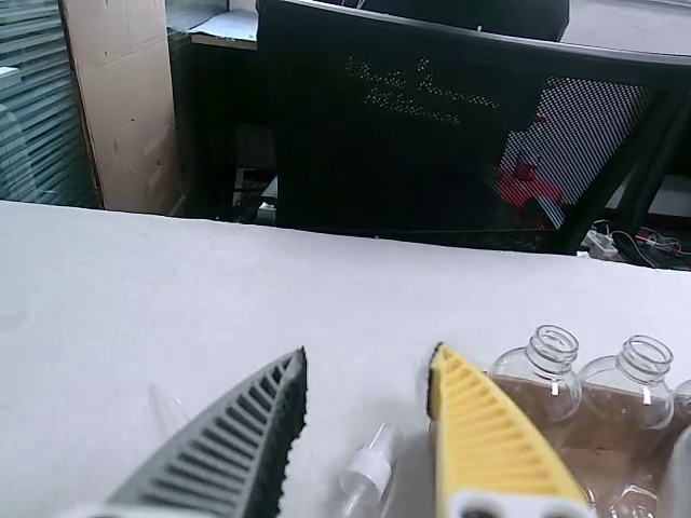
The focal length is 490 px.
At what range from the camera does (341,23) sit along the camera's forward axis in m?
0.493

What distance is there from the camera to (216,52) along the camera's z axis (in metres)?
1.586

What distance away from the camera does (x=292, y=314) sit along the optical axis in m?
0.382

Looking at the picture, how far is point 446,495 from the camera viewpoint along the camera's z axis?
0.080m

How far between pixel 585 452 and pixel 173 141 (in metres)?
1.368

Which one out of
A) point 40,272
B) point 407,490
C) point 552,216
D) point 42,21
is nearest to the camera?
point 407,490

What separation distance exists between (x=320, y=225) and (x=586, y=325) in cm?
40.8

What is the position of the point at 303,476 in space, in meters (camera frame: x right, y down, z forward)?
(-0.024, 0.119, 0.268)

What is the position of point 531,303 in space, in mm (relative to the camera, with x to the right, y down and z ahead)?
(160, 38, 424)

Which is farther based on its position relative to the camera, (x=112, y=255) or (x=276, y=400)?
(x=112, y=255)

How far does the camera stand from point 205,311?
0.375 meters

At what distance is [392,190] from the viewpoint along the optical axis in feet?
2.168

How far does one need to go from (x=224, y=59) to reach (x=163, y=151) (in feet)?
1.468

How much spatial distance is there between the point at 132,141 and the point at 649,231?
202.2cm

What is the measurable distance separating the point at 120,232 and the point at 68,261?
5.9 centimetres

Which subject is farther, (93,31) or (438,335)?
(93,31)

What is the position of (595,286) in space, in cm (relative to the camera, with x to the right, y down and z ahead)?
(23.2, 2.5, 45.7)

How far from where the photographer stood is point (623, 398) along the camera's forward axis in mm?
225

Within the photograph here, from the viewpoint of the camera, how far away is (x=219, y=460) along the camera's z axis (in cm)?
8.4

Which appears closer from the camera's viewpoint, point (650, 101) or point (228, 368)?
point (228, 368)

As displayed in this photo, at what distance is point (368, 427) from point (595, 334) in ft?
0.716

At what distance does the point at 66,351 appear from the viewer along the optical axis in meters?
0.327

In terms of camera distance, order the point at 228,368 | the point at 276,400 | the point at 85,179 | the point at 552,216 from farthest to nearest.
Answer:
the point at 85,179, the point at 552,216, the point at 228,368, the point at 276,400
